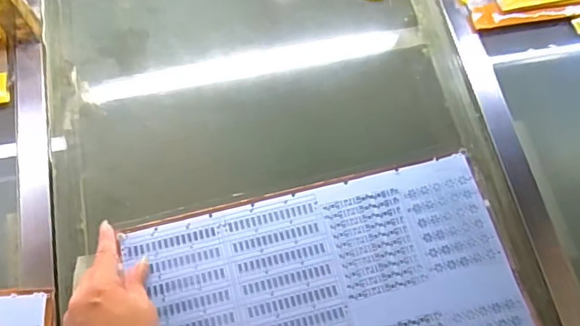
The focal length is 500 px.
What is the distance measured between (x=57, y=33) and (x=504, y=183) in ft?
1.715

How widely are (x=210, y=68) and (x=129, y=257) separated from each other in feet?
0.740

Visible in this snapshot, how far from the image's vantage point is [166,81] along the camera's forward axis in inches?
21.45

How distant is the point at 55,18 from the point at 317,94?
0.320 metres

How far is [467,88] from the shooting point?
566 mm

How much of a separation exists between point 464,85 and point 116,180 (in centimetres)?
39.4

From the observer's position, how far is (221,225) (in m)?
0.497

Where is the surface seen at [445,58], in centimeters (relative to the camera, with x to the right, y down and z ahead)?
(17.6, -12.0, 57.7)

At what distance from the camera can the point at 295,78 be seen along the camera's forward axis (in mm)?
560

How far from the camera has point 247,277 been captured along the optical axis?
1.596 feet

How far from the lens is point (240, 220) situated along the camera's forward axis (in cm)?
50.0

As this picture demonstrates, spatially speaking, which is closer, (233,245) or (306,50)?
(233,245)

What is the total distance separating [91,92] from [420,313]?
0.412 m

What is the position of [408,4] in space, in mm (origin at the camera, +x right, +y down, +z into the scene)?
(141, -190, 599)

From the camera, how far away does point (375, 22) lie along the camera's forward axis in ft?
1.936

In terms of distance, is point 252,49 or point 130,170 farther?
point 252,49

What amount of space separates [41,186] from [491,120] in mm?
482

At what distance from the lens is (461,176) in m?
0.530

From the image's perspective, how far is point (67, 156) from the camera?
0.512 meters

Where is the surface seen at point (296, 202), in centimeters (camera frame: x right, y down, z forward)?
(0.6, 4.0, 51.1)

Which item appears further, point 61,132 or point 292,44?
point 292,44
